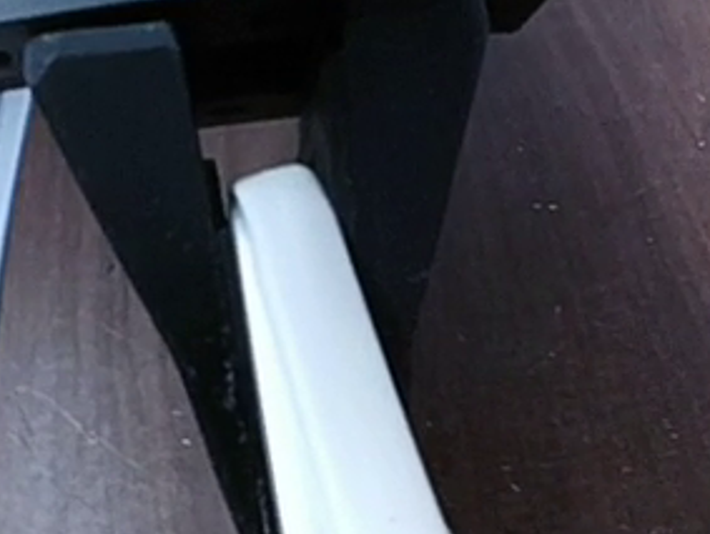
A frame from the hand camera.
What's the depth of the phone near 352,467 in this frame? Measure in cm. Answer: 8.8 centimetres
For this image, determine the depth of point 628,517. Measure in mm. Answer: 240 millimetres
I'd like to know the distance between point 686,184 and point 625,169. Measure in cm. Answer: 2.5 centimetres
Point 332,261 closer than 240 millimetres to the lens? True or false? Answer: true
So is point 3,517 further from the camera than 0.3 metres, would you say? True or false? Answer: false
